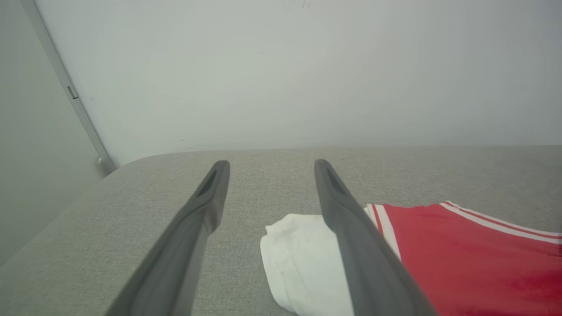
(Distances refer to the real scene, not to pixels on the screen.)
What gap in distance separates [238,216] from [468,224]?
0.258 metres

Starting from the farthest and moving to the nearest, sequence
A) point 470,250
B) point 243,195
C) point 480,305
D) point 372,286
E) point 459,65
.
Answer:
point 459,65
point 243,195
point 470,250
point 480,305
point 372,286

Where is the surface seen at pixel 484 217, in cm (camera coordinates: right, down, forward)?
(23.0, 7.5, 23.2)

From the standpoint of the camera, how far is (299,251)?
21.8cm

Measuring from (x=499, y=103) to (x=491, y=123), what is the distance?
0.058 m

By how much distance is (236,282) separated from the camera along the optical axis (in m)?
0.196

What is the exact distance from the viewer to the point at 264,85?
565 millimetres

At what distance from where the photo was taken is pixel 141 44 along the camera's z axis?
0.534 meters

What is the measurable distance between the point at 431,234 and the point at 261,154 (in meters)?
0.292

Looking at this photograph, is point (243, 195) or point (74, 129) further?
point (74, 129)

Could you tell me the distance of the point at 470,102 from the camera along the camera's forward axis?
21.49 inches

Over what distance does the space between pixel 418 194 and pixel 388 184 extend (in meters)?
0.038

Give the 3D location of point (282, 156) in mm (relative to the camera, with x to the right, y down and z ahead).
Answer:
(4, 10, 407)

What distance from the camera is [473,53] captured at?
491 mm

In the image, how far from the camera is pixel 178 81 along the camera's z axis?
576 mm

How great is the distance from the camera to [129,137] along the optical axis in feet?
2.221

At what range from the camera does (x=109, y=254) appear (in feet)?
0.766

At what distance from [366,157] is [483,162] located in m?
0.185

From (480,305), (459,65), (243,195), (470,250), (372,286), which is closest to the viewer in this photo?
(372,286)

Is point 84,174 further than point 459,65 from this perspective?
Yes

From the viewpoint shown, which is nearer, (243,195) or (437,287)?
(437,287)

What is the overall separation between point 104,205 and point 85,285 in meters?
0.143

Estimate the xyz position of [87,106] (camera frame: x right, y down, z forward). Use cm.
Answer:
(-58.3, -13.6, 63.1)
